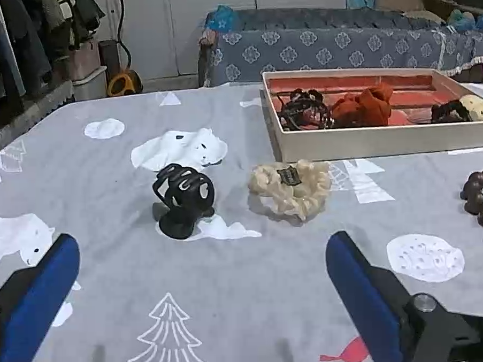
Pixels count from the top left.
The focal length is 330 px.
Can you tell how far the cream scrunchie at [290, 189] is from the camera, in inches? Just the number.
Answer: 9.8
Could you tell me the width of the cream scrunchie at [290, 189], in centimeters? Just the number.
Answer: 6.6
